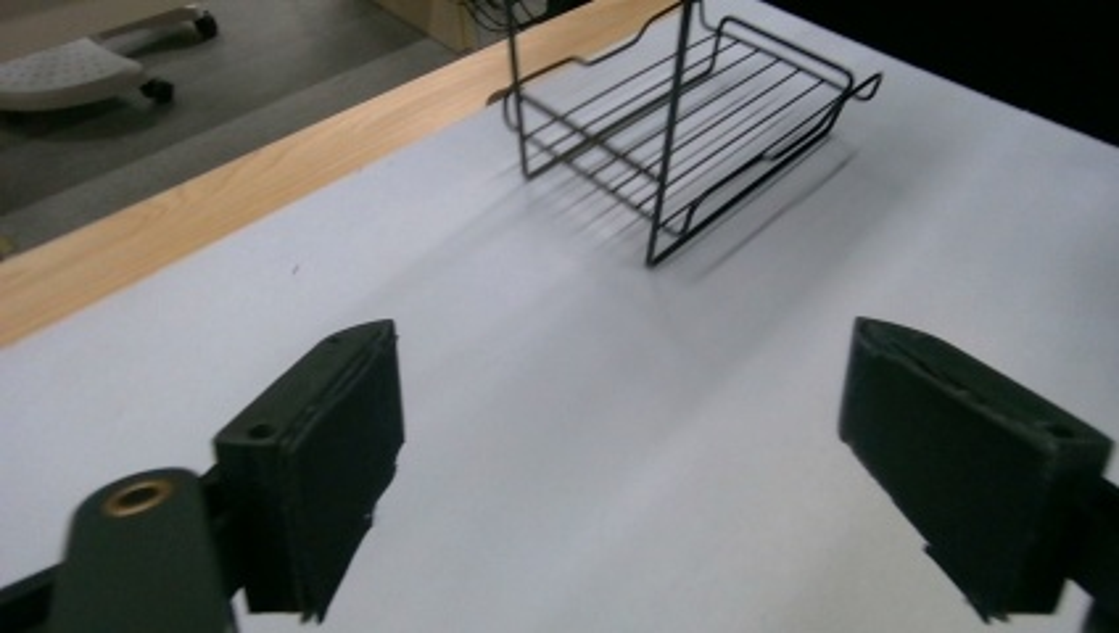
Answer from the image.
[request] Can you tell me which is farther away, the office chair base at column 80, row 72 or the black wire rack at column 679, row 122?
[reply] the office chair base
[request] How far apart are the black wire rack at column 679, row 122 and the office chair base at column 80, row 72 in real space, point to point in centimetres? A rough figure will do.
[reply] 163 centimeters
